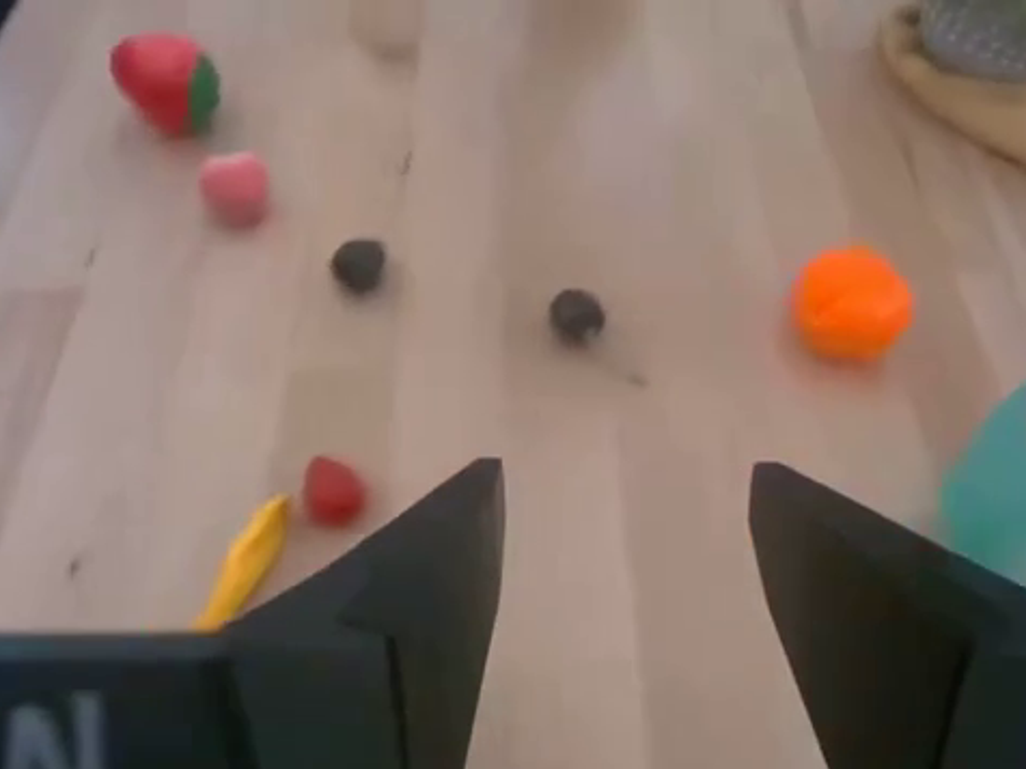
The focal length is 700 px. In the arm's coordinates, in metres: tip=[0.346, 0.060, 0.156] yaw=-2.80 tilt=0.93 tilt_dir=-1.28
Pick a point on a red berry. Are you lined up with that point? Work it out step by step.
Red berry: at (335, 487)
Going straight down, the gripper lands at: (569, 681)
Gap right in the picture ≈ -0.089 m
Gap up in the picture ≈ 0.062 m
Picture right, in the arm's axes = (cos(yaw), sin(yaw)) = (cos(-2.80), sin(-2.80)) = (-0.942, -0.335)
Picture up, in the arm's axes = (-sin(yaw), cos(yaw)) = (0.335, -0.942)
Move = gap right × picture right + gap up × picture up = -0.089 × (-0.942, -0.335) + 0.062 × (0.335, -0.942) = (0.105, -0.029) m
Goal = tip + move = (0.346, 0.060) + (0.105, -0.029) = (0.451, 0.031) m
Length of the move = √(0.105² + (-0.029)²) = 0.109 m
Lined up (within 0.02 m)? 0.109 ≥ 0.02, so no
